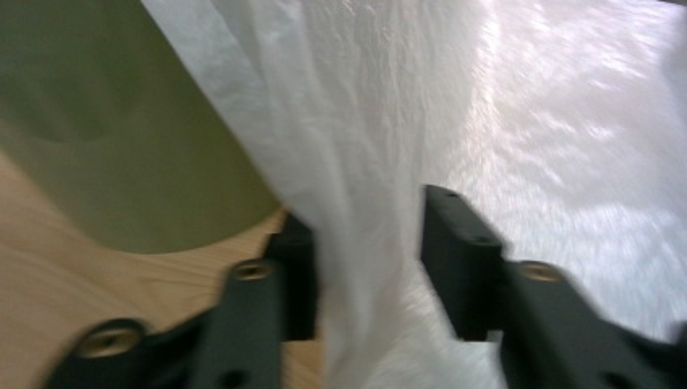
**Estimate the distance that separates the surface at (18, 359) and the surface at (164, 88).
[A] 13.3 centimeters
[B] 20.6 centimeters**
A

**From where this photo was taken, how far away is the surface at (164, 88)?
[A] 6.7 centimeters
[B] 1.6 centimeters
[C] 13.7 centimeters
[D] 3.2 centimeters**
C

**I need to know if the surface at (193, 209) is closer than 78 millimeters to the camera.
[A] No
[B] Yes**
A

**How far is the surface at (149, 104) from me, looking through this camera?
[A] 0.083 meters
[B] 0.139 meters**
B

